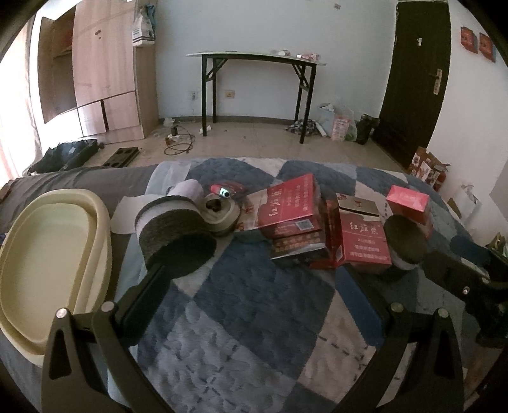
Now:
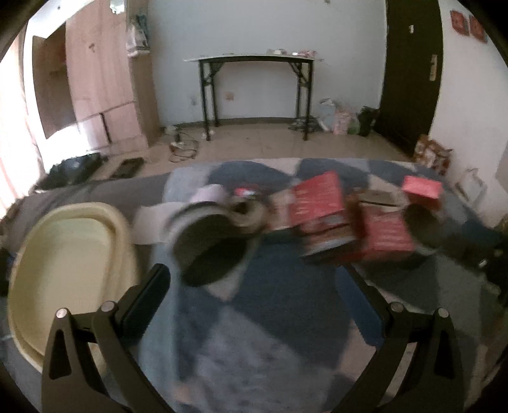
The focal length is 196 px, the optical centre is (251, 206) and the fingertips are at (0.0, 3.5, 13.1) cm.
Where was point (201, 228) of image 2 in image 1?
[171, 222]
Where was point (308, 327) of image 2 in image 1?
[271, 332]
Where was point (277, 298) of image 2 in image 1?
[241, 298]
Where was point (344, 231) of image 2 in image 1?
[316, 237]
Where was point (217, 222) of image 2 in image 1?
[188, 217]
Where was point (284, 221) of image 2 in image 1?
[256, 221]
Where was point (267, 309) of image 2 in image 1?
[230, 309]
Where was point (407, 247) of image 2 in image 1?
[385, 260]
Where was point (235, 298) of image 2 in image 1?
[198, 295]
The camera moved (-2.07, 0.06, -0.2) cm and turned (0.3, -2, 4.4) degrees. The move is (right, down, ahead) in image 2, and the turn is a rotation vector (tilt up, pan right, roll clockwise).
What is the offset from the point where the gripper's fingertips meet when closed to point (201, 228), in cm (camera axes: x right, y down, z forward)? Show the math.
In image 1: (171, 222)
Lens distortion: too large to triangulate
Estimated depth ≈ 15.1 cm
Right of the camera ≈ -4.0 cm
Down from the camera ≈ 1.8 cm
From the fingertips = (right, down, depth) - fingertips = (-4.0, 1.8, 15.1) - (0.0, 3.5, 13.1) = (-4.0, -1.7, 2.0) cm
Between the fingers? no
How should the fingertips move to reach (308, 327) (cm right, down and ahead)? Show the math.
In image 1: (271, 332)
Lens distortion: too large to triangulate
Estimated depth ≈ 14.5 cm
Right of the camera ≈ 5.1 cm
Down from the camera ≈ 10.9 cm
From the fingertips = (right, down, depth) - fingertips = (5.1, 10.9, 14.5) - (0.0, 3.5, 13.1) = (5.1, 7.4, 1.4) cm
Between the fingers? no
